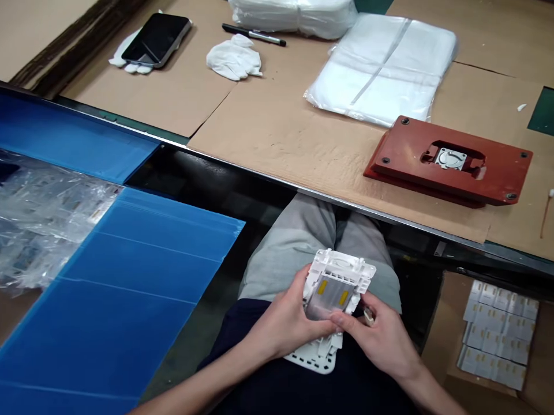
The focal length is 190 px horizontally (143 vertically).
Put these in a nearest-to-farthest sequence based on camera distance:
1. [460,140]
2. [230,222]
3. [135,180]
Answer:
[460,140] → [230,222] → [135,180]

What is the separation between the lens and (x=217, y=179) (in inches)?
41.44

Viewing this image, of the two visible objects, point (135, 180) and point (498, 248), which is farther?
point (135, 180)

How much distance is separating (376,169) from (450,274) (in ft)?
1.580

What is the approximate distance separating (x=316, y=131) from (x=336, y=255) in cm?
28.9

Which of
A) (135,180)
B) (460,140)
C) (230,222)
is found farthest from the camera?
(135,180)

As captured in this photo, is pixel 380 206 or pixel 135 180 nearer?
pixel 380 206

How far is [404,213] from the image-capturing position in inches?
10.87

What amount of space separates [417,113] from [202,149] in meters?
0.392

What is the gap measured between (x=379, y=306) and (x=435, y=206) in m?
0.225

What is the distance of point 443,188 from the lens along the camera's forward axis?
231 millimetres

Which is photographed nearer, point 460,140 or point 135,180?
point 460,140

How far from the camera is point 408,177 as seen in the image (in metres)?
0.242

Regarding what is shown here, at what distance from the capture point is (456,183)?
8.62 inches

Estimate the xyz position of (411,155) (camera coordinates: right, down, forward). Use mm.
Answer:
(190, -100, 234)

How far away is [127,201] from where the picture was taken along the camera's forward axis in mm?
391

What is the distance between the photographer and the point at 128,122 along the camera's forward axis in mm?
383

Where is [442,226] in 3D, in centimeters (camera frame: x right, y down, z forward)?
(27.3, 4.2, 26.2)

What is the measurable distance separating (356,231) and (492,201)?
283 mm

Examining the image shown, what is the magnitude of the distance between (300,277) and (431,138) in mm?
334

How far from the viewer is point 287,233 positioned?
1.365 feet

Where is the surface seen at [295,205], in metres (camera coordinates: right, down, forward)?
(0.046, -0.007, 0.456)

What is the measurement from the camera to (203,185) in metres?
1.091
